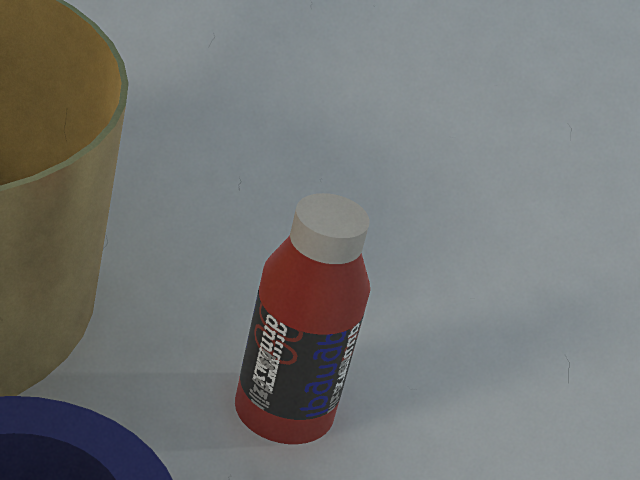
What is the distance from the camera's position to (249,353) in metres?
0.557

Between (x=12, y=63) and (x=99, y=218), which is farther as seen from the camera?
(x=12, y=63)

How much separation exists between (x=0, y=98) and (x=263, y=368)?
0.207m

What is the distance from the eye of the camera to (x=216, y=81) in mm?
803

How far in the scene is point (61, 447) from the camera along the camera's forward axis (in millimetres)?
481

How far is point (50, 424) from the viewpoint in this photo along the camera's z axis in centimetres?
48.4

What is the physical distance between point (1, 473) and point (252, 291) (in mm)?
190

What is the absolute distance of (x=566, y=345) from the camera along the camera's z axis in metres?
0.662

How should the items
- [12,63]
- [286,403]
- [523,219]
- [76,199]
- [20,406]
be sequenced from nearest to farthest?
1. [20,406]
2. [76,199]
3. [286,403]
4. [12,63]
5. [523,219]

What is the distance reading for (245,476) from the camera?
548mm

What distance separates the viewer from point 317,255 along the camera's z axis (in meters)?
0.517

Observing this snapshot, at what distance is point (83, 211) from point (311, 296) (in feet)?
0.324

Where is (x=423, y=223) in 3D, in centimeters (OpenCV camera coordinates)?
(5.7, -0.9, 72.4)

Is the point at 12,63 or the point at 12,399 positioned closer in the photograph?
the point at 12,399

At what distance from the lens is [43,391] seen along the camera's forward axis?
0.564 metres

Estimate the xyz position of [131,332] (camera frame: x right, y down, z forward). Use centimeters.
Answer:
(-8.7, 4.3, 60.5)

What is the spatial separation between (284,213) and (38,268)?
20.8 centimetres

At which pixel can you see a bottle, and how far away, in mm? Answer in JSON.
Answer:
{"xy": [305, 323], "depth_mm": 528}
